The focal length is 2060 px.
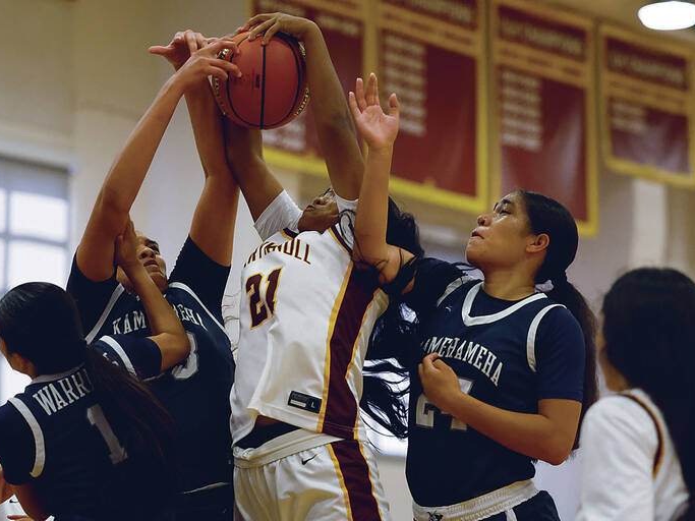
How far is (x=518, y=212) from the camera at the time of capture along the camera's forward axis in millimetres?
5235

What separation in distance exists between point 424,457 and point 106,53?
7254 mm

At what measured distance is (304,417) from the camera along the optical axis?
15.7 feet

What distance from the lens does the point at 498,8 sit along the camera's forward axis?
495 inches

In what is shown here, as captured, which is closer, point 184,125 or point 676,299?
point 676,299

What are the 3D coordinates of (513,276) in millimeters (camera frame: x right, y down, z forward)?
(414, 39, 5139)

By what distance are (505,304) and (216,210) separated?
1020 millimetres

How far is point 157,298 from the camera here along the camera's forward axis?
5276 millimetres

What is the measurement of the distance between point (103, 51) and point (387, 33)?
1.63 meters

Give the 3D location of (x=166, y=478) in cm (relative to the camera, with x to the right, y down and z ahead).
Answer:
(-41, 50, 469)

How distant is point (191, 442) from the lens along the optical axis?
5.13 m

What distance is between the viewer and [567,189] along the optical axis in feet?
41.3

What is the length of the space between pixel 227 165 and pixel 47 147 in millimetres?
5776

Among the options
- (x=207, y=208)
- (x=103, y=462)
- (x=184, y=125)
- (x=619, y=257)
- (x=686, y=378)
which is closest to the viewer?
(x=686, y=378)

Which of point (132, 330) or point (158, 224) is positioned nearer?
point (132, 330)

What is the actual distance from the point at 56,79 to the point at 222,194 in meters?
6.08

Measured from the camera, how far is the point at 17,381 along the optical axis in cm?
1063

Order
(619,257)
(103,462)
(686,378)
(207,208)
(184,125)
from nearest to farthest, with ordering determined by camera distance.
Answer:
(686,378) < (103,462) < (207,208) < (184,125) < (619,257)

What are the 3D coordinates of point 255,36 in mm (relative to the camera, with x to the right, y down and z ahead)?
(-243, -595, 5454)

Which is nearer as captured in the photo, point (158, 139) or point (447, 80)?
point (158, 139)

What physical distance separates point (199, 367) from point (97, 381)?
74 cm

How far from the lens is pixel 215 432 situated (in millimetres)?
5198

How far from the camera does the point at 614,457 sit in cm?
365
